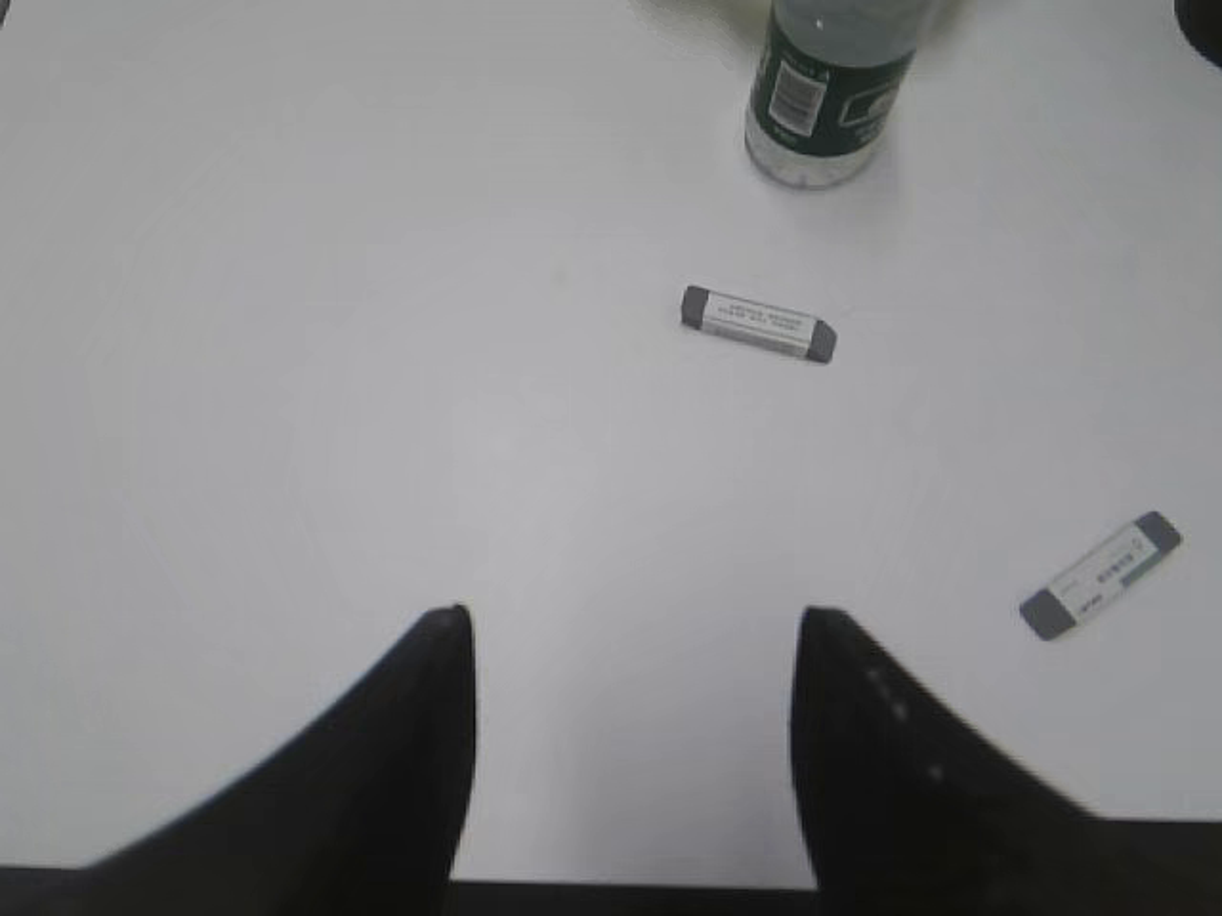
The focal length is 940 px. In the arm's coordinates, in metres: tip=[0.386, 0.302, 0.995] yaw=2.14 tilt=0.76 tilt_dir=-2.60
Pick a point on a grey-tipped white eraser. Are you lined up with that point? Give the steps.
Grey-tipped white eraser: at (757, 321)
Going straight down, the gripper lands at: (599, 768)
Offset right in the picture ≈ 0.061 m
Offset up in the picture ≈ 0.172 m
Picture right, in the arm's axes = (cos(yaw), sin(yaw)) = (cos(2.14), sin(2.14)) = (-0.539, 0.842)
Picture up, in the arm's axes = (-sin(yaw), cos(yaw)) = (-0.842, -0.539)
Move = offset right * picture right + offset up * picture up = 0.061 * (-0.539, 0.842) + 0.172 * (-0.842, -0.539) = (-0.178, -0.041) m
New position = tip + move = (0.386, 0.302) + (-0.178, -0.041) = (0.208, 0.261) m
Distance to move = sqrt((-0.178)^2 + (-0.041)^2) = 0.183 m
Lined up (within 0.02 m)? 0.183 >= 0.02, so no
